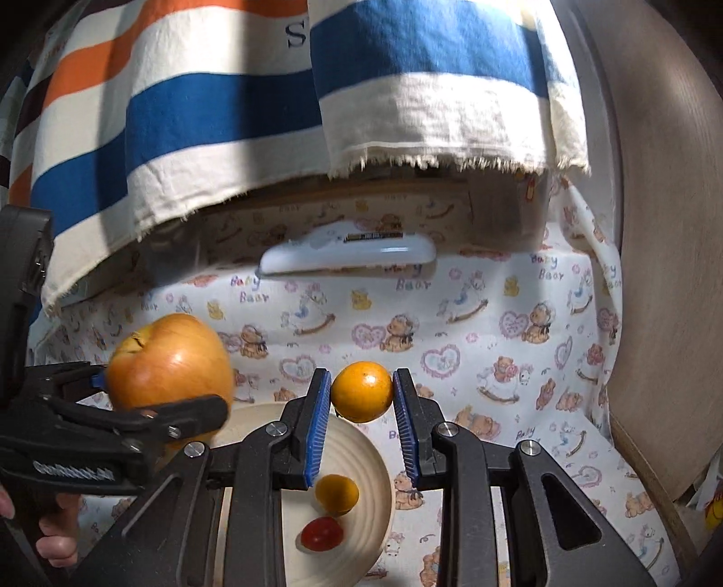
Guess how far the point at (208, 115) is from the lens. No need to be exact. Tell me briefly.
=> Estimated at 0.15 m.
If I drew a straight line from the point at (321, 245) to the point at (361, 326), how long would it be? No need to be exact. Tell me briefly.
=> My estimate is 0.07 m.
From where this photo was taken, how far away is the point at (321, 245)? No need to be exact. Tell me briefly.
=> 0.21 m or so.
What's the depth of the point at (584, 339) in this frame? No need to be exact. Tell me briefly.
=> Its depth is about 0.22 m.
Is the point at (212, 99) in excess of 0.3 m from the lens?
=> No.
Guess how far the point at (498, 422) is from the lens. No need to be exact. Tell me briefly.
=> About 0.22 m.
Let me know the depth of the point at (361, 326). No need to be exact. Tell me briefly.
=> Close to 0.23 m.
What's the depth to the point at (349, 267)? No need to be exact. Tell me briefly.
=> I'd say 0.21 m.
